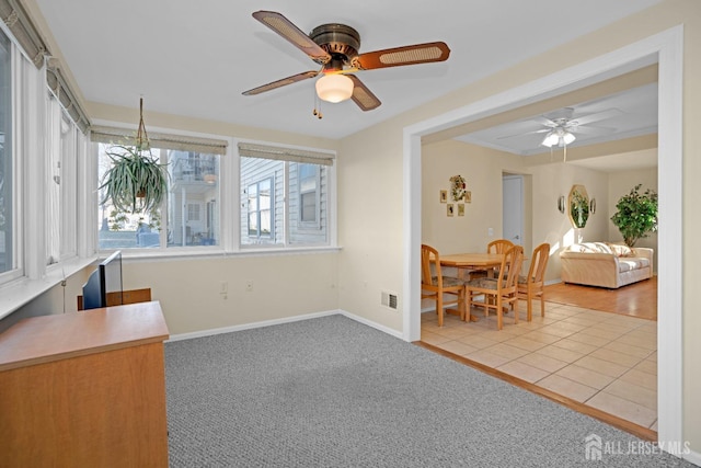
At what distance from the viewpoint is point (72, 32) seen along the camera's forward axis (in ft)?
7.23

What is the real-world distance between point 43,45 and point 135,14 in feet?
1.62

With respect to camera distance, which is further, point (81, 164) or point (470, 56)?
point (81, 164)

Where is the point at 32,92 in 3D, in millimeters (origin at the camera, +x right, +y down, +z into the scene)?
(-1697, -754, 1899)

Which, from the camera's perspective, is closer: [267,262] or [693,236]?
[693,236]

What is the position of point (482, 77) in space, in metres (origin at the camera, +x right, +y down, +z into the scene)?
(1.05, -1.25, 2.84)

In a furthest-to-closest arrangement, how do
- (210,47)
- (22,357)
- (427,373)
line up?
(427,373)
(210,47)
(22,357)

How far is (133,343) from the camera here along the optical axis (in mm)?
1245

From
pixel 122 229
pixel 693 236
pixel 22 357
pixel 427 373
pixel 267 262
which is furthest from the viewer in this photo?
pixel 267 262

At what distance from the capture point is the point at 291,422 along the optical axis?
2168mm

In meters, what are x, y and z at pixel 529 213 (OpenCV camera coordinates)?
(3.26, -0.38, 6.49)

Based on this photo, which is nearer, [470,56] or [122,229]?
[470,56]

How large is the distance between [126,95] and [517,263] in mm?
4388

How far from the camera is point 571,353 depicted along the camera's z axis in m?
3.30

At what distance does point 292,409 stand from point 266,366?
0.76 m

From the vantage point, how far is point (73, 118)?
107 inches

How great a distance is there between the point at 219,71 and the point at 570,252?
270 inches

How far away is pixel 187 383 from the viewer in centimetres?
270

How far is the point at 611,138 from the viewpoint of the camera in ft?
17.0

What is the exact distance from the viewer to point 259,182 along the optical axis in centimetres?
442

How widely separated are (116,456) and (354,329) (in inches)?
119

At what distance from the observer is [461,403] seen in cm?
239

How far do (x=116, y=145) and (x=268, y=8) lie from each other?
227 centimetres
